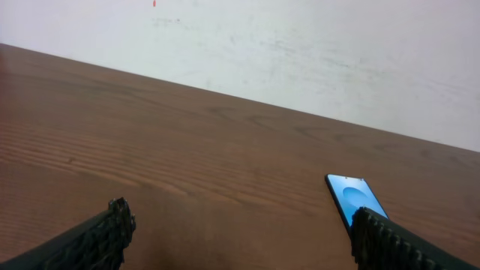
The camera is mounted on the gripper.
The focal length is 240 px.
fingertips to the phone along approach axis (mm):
232
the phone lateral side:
right
